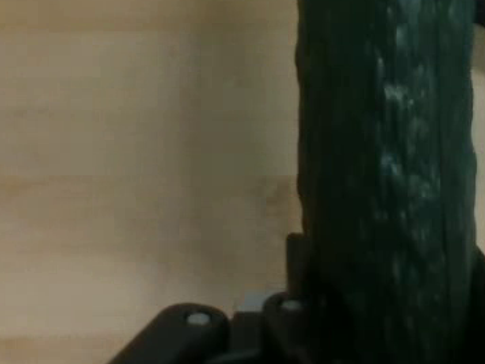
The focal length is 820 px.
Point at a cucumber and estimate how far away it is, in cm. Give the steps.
Position in the image: (387, 165)
Edge pixels: (300, 104), (471, 104)
Apparent span = 471 − 300 = 171 px
Physical span ≈ 3.0 cm
Distance = focal length × physical span / apparent span = 820 × 3.0 / 171 = 14.4 cm
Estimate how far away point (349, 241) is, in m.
0.141
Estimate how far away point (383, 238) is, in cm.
13.8
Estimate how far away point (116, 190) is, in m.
0.257
